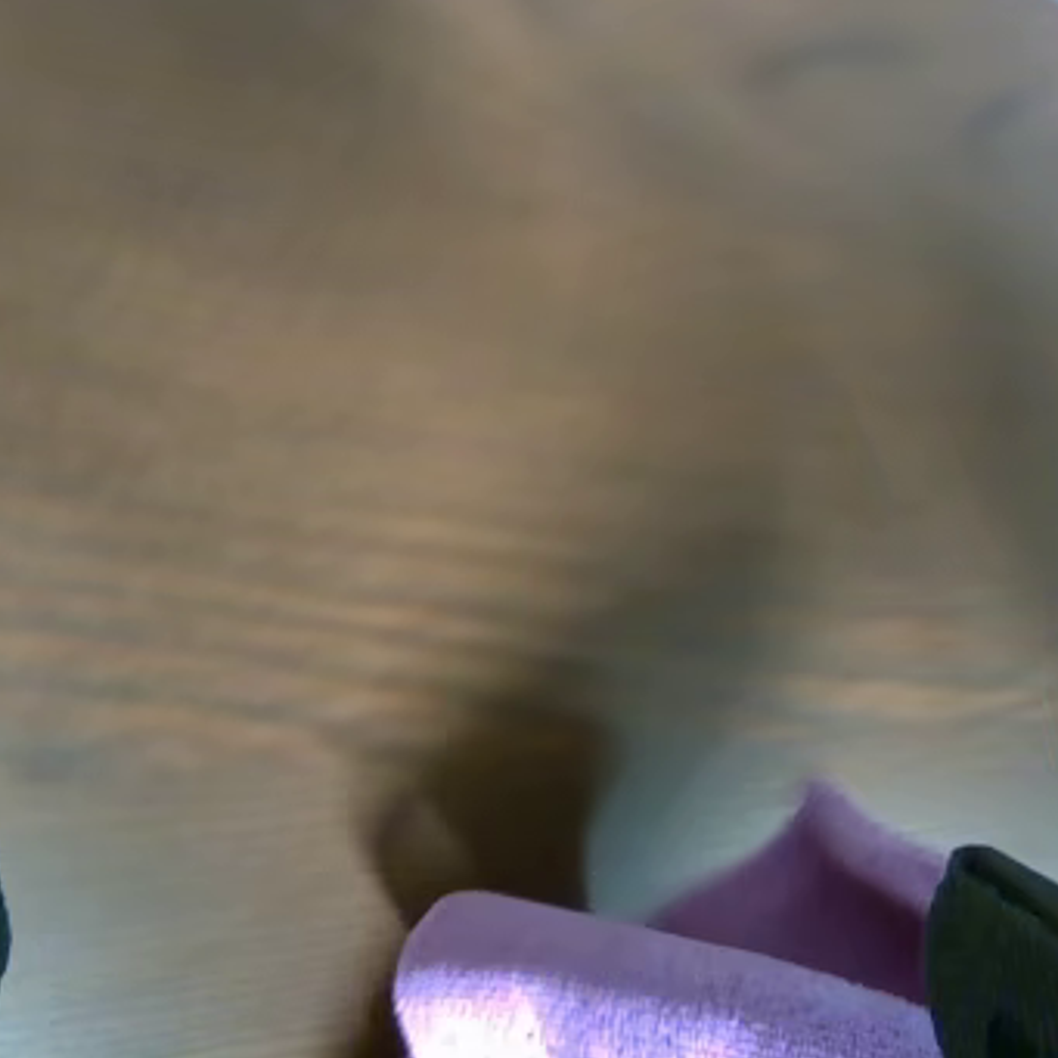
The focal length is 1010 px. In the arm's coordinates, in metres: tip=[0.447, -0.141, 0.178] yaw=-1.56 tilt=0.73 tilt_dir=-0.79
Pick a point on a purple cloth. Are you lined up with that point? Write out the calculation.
Purple cloth: pixel (752, 997)
Going straight down, the gripper lands at: (53, 685)
Offset right in the image ~ 0.105 m
Offset up in the image ~ -0.053 m
Image right, in the arm's axes = (cos(yaw), sin(yaw)) = (cos(-1.56), sin(-1.56)) = (0.011, -1.000)
Image up, in the arm's axes = (-sin(yaw), cos(yaw)) = (1.000, 0.011)
Move = offset right * image right + offset up * image up = 0.105 * (0.011, -1.000) + (-0.053) * (1.000, 0.011) = (-0.052, -0.106) m
Goal = tip + move = (0.447, -0.141) + (-0.052, -0.106) = (0.395, -0.247) m
Length of the move = sqrt((-0.052)**2 + (-0.106)**2) = 0.118 m
Lined up (within 0.02 m)? 0.118 >= 0.02, so no
